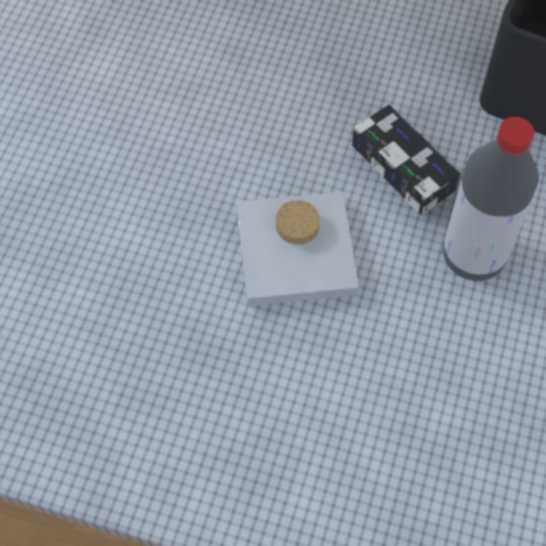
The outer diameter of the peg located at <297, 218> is 45 millimetres.
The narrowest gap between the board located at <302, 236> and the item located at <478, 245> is 95 millimetres.
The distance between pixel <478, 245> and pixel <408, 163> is 137 millimetres.
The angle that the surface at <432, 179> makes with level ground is 0°.
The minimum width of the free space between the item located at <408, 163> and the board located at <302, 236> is 53 millimetres.
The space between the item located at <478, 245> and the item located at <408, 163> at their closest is 34 millimetres.
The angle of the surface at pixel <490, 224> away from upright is 0°.
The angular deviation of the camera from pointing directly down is 28°.
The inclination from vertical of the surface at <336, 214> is 90°.
